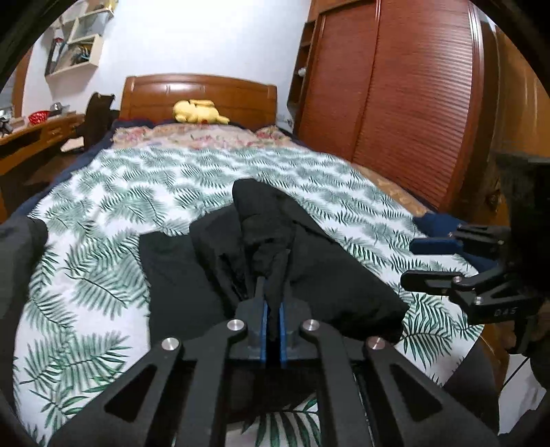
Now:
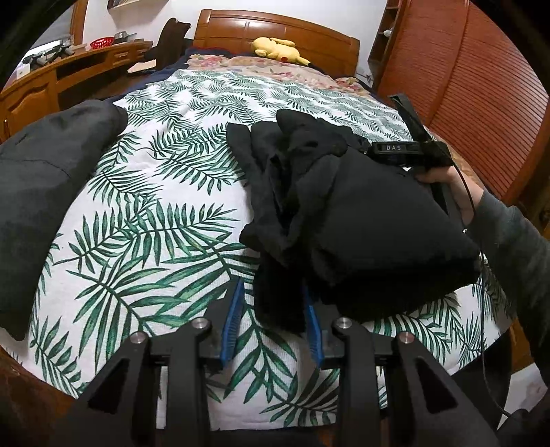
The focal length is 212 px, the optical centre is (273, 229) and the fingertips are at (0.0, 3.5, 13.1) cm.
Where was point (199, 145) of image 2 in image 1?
[105, 260]
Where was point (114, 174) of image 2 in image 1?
[42, 301]
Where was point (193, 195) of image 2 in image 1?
[100, 321]
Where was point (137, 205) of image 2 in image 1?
[61, 336]
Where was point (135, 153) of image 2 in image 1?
[56, 274]
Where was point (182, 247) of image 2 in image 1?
[94, 378]
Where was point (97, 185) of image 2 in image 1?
[31, 312]
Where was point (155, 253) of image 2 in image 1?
[78, 383]
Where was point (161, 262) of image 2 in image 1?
[83, 391]
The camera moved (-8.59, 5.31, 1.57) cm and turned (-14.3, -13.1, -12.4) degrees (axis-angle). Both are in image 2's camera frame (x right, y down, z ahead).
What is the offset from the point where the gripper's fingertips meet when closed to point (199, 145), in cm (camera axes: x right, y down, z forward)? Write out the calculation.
Match in image 1: (105, 260)
Lens distortion: too large to triangulate
Estimated depth ≈ 28.4 cm
Right of the camera ≈ -10.9 cm
Down from the camera ≈ -12.4 cm
From the fingertips = (right, down, depth) - fingertips = (-10.9, -12.4, 28.4) - (0.0, 3.5, 13.1) = (-10.9, -15.9, 15.3) cm
Would closing now pinch that exact spot? no
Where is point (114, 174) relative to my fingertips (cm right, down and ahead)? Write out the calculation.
Match in image 1: (42, 301)
Lens distortion: too large to triangulate
Estimated depth ≈ 19.9 cm
Right of the camera ≈ -19.3 cm
Down from the camera ≈ -6.7 cm
From the fingertips = (right, down, depth) - fingertips = (-19.3, -6.7, 19.9) - (0.0, 3.5, 13.1) = (-19.3, -10.2, 6.8) cm
Would closing now pinch that exact spot? no
